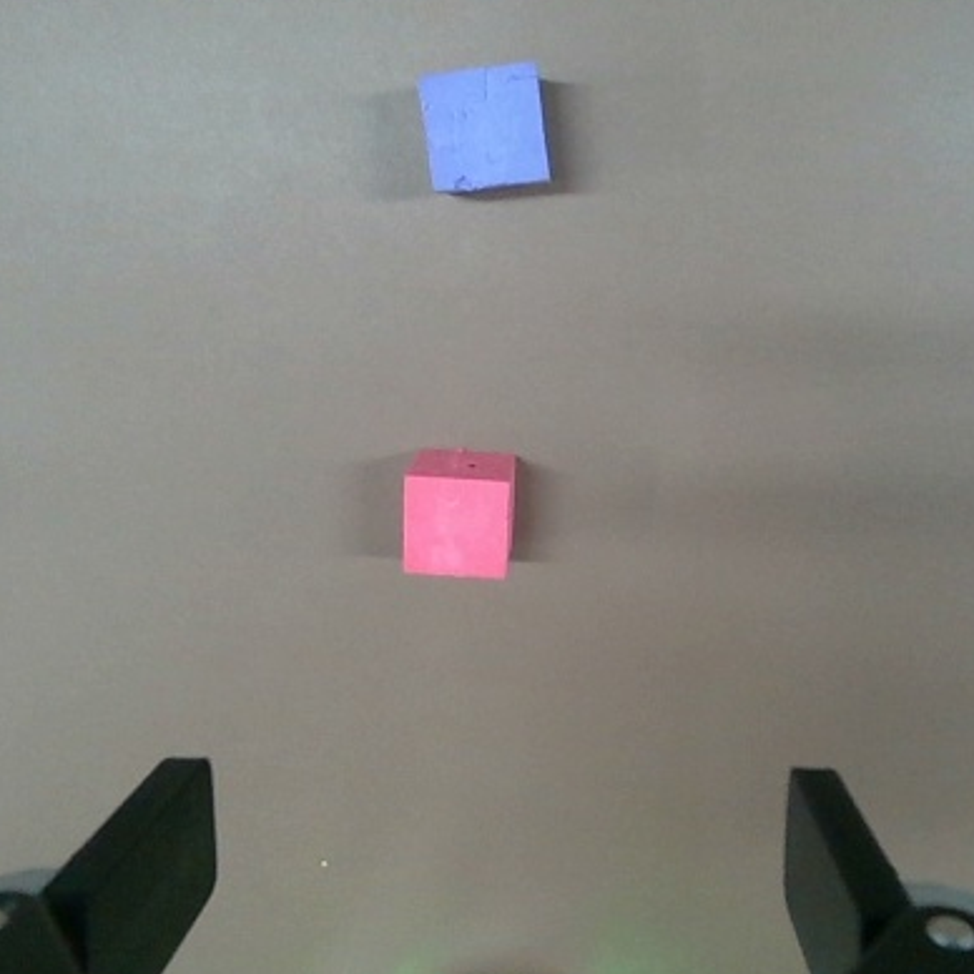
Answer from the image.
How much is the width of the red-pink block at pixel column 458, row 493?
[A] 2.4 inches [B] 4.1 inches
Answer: A
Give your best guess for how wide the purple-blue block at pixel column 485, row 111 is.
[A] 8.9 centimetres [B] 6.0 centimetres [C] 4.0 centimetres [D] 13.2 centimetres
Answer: B
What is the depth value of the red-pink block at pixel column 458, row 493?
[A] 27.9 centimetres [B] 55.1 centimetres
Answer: B
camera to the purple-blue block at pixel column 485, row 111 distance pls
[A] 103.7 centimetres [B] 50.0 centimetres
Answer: B
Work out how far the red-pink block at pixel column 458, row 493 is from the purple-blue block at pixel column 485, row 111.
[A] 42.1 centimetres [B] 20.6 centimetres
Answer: B
